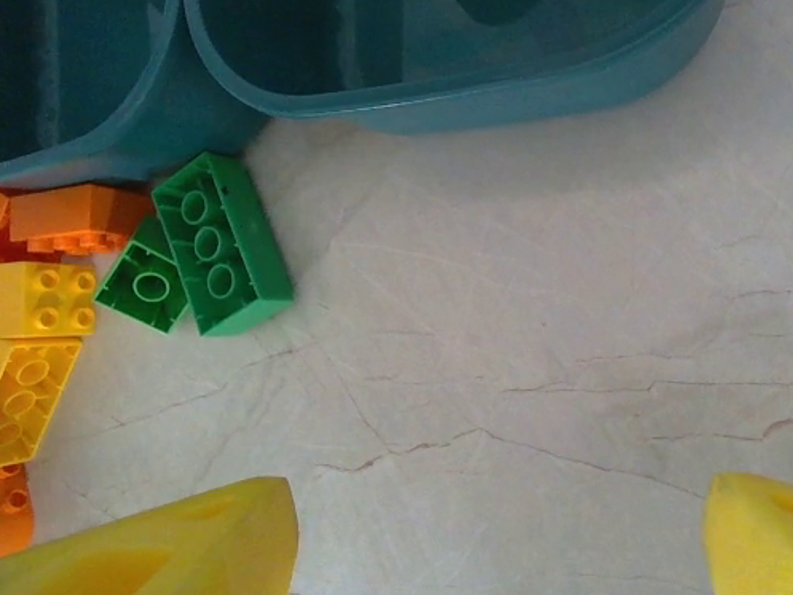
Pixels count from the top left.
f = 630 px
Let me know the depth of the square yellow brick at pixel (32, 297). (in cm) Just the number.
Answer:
25.9
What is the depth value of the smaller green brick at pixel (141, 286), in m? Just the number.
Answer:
0.248
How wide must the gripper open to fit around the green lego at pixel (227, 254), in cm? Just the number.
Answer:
3.7
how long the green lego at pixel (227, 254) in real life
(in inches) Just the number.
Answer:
2.6
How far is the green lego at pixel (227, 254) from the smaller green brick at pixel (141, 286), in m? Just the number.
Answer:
0.045
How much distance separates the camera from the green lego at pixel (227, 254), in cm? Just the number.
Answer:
23.3
